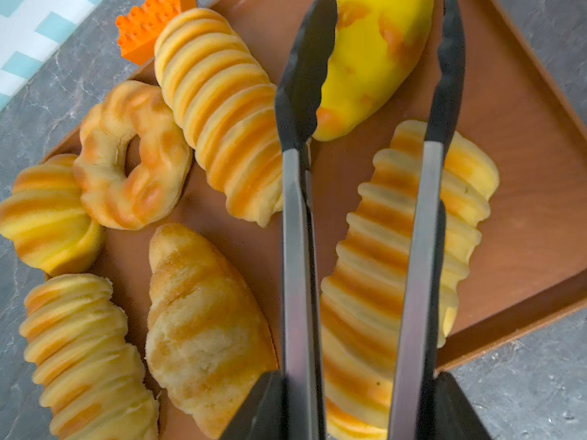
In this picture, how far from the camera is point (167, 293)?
It's about 21.8 centimeters away.

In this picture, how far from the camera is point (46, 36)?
It's about 40.3 centimeters away.

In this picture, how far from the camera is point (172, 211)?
It's about 27.6 centimeters away.

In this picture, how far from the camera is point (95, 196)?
It's about 27.8 centimeters away.

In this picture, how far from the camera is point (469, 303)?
It's about 17.0 centimeters away.

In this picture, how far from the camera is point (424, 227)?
It's about 9.4 centimeters away.

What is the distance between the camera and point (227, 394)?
It's 19.9 centimeters away.

